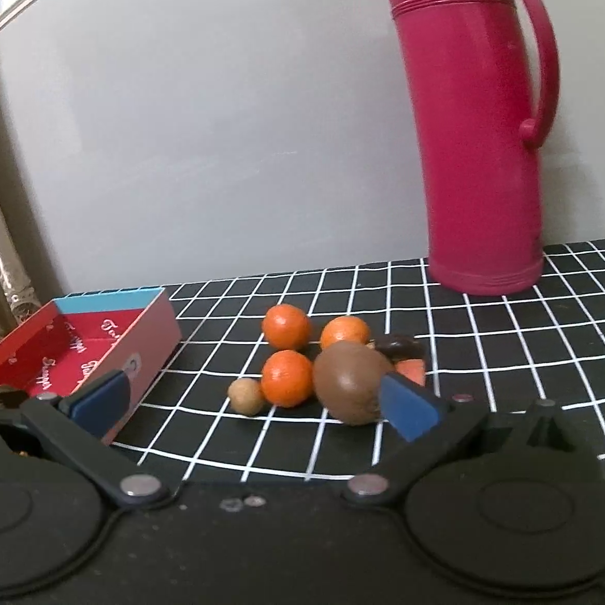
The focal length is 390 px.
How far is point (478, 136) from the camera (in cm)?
27.1
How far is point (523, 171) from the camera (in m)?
0.269
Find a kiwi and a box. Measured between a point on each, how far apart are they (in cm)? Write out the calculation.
Kiwi: pixel (348, 372), depth ≈ 22.8 cm
Box: pixel (75, 339), depth ≈ 43.9 cm
Difference in the image plane ≈ 28.1 cm
Depth difference = 43.9 - 22.8 = 21.1 cm
Distance = √(difference in the image plane² + depth difference²) = √(28.1² + 21.1²) = 35.1 cm
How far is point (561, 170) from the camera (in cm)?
34.3
